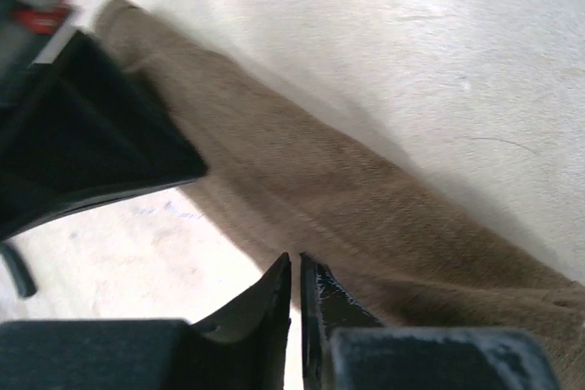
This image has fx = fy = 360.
[request] Distance of the brown napkin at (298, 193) from the gripper fingertips (mm)? No need to be exact.
[reply] 30 mm.
